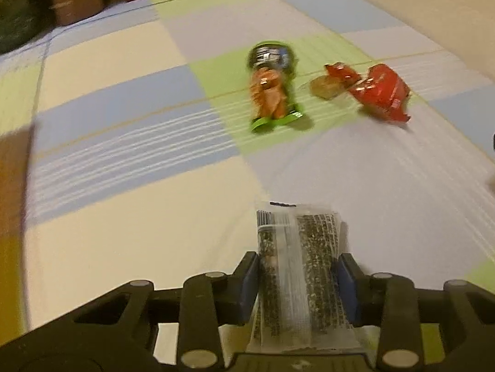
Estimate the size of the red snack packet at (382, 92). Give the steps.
Actual size ~ 4.6 cm
Edge pixels: (366, 76), (409, 119)
Apparent size = sqrt((409 - 366)**2 + (119 - 76)**2) = 61 px
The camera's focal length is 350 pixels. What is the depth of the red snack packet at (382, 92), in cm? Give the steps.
Depth = focal length * actual size / apparent size = 350 * 4.6 / 61 = 26.4 cm
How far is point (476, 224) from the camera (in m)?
0.205
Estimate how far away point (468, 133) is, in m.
0.268
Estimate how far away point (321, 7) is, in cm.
43.1
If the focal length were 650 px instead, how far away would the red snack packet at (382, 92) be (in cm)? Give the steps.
Depth = focal length * actual size / apparent size = 650 * 4.6 / 61 = 49.0 cm
